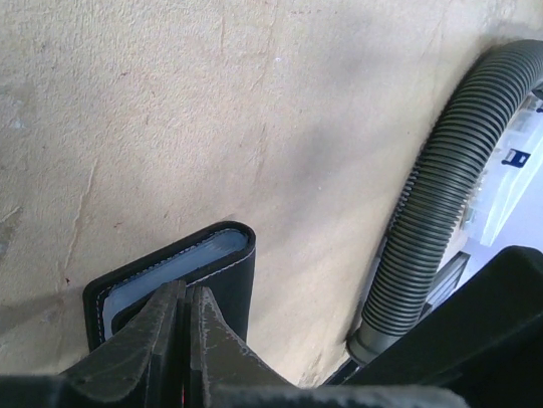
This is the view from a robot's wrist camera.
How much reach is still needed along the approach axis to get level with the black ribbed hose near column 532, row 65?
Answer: 25.0 centimetres
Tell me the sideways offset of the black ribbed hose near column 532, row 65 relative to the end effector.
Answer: right by 27.4 centimetres
